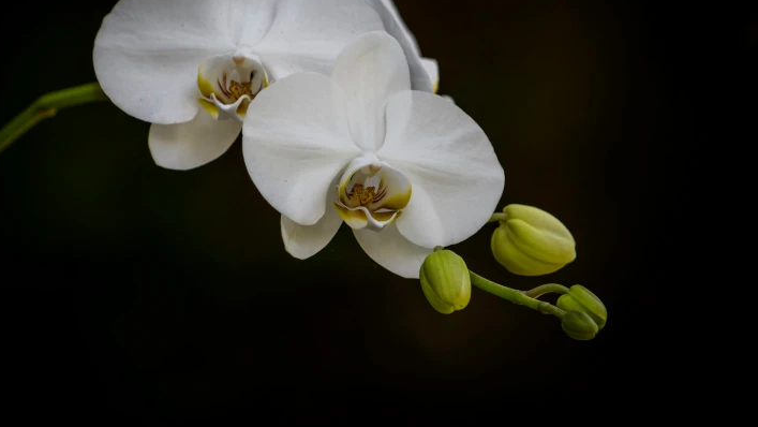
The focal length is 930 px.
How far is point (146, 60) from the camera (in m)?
0.35
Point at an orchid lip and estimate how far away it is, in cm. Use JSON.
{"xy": [371, 193], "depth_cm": 33.5}
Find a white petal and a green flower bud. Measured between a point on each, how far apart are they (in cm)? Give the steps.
White petal: at (441, 168), depth ≈ 33.0 cm
Green flower bud: at (532, 241), depth ≈ 33.0 cm
Difference in the image plane ≈ 4.1 cm
Depth difference = 33.0 - 33.0 = 0.0 cm
Straight-line distance = √(difference in the image plane² + depth difference²) = √(4.1² + 0.0²) = 4.1 cm
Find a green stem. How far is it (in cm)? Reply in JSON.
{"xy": [515, 296], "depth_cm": 31.6}
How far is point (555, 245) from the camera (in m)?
0.33
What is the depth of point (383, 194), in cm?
33.3
